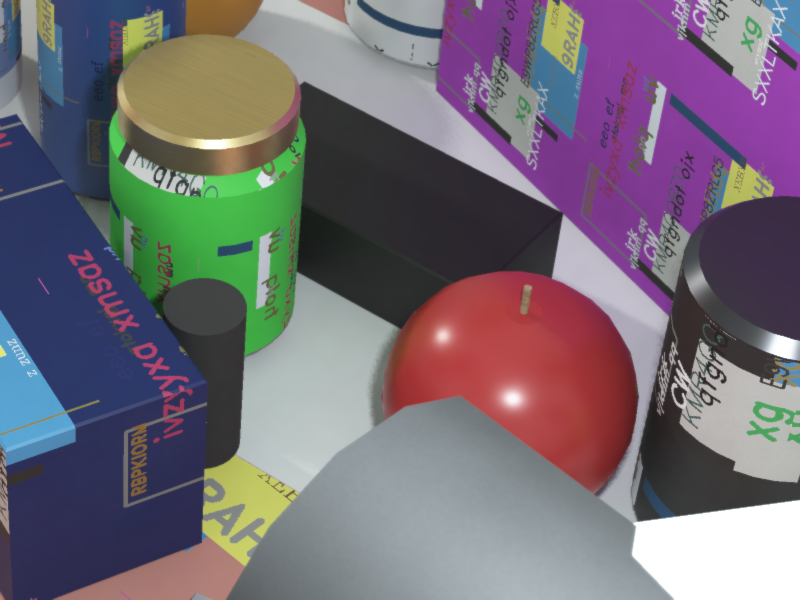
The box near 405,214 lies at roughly 31.5 inches from the camera.
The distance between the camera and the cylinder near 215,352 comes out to 28.1 inches.
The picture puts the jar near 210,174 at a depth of 28.5 inches.
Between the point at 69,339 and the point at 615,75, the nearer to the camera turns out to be the point at 69,339.
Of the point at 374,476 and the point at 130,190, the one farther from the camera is the point at 130,190.
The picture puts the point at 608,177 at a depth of 32.4 inches.
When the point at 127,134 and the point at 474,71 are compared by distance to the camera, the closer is the point at 127,134.
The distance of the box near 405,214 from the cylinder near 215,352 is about 4.5 inches.
